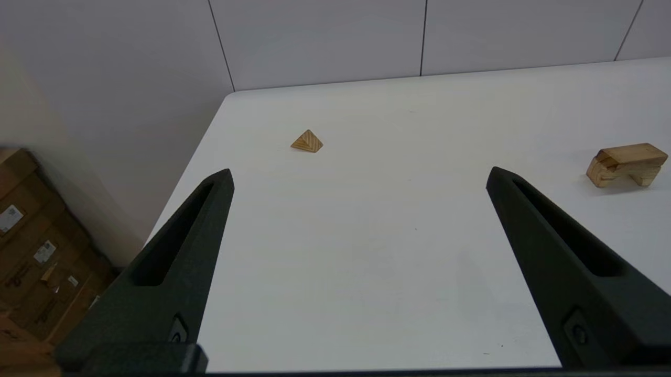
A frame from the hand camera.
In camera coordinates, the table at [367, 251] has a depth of 37 cm.
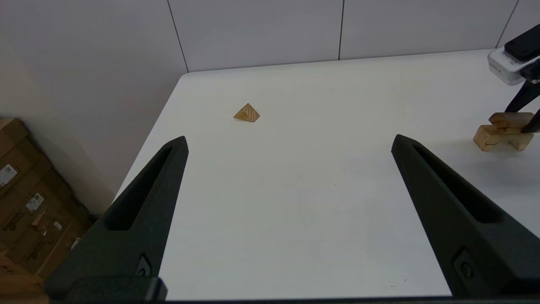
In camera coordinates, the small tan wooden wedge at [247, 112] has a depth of 53 cm.
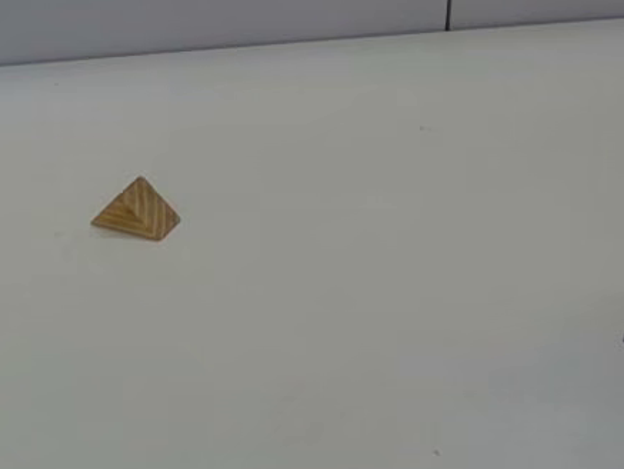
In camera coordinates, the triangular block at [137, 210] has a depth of 53 cm.
